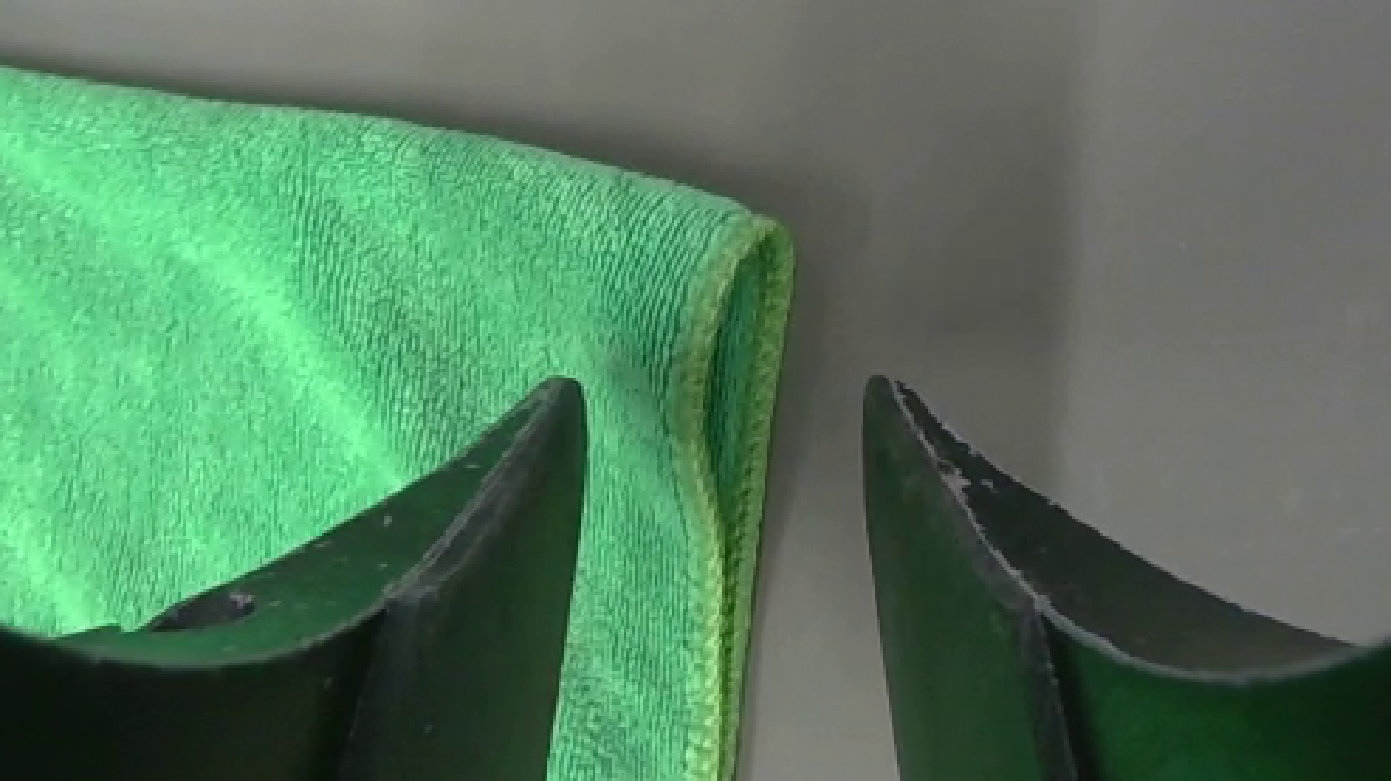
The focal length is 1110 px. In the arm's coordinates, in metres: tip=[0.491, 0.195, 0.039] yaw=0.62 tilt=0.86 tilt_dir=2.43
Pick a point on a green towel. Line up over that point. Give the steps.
Green towel: at (190, 274)
Where the gripper would land: (747, 385)
Error right in the image: about -0.099 m
Error up in the image: about 0.014 m
Image right, in the arm's axes = (cos(yaw), sin(yaw)) = (cos(0.62), sin(0.62)) = (0.814, 0.581)
Image up, in the arm's axes = (-sin(yaw), cos(yaw)) = (-0.581, 0.814)
Move = error right * image right + error up * image up = -0.099 * (0.814, 0.581) + 0.014 * (-0.581, 0.814) = (-0.089, -0.046) m
Target = tip + move = (0.491, 0.195) + (-0.089, -0.046) = (0.402, 0.149) m
Distance to move = sqrt((-0.089)^2 + (-0.046)^2) = 0.100 m
Lined up already (within 0.02 m)? 0.100 >= 0.02, so no
